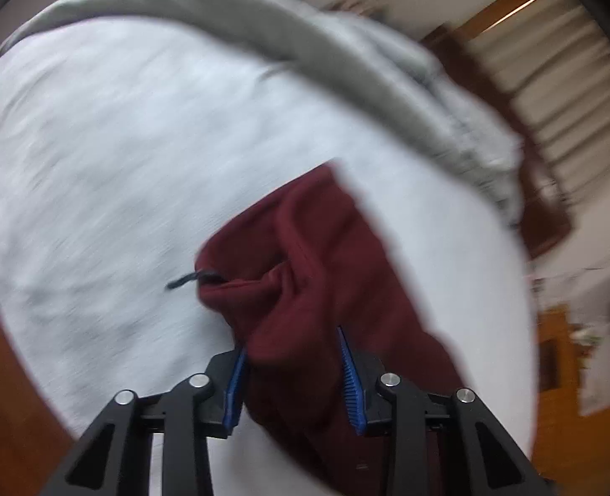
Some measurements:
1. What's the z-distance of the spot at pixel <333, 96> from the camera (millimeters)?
approximately 418 millimeters
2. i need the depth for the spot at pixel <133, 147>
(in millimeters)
approximately 138 millimeters
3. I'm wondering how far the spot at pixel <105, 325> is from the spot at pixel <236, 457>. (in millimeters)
approximately 108 millimeters
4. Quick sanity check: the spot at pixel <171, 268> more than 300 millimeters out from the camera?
no
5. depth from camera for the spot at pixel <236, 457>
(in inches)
approximately 4.5 inches
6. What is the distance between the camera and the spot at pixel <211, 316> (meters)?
approximately 0.133 meters
